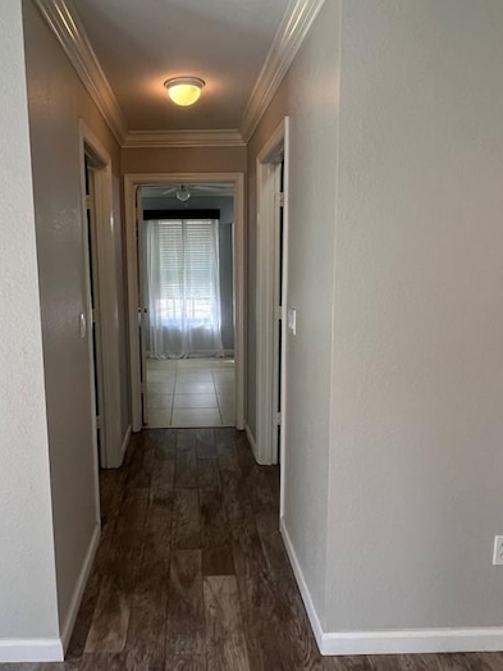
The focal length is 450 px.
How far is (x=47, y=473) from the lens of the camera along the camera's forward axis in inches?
60.2

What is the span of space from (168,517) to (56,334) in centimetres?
142

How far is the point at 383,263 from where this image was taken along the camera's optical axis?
1.56 meters

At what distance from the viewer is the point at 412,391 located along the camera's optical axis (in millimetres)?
1645

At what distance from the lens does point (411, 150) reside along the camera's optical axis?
4.95ft

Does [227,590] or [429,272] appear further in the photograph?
[227,590]

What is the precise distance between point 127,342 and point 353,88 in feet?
8.62

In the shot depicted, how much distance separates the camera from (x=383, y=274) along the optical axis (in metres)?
1.56

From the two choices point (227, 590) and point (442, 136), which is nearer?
point (442, 136)

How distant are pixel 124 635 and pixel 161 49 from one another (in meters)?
2.50

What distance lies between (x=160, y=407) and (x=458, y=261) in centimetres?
343

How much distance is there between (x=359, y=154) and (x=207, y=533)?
1.99 metres

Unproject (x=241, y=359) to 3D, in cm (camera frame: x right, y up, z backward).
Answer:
(-11, -19, -380)

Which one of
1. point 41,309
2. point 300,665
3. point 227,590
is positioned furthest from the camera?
point 227,590

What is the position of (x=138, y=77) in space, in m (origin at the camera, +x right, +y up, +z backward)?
(-0.60, 1.37, -2.28)

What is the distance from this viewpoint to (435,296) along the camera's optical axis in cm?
160

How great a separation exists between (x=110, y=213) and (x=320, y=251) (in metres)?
1.75

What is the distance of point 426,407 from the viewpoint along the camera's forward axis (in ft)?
5.46

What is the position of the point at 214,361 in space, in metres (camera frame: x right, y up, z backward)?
(-0.58, -0.36, -6.53)

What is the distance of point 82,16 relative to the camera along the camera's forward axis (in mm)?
1663

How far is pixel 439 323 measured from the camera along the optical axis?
162 centimetres

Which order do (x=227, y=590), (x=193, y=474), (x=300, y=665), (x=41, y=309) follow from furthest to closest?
(x=193, y=474) > (x=227, y=590) > (x=300, y=665) > (x=41, y=309)
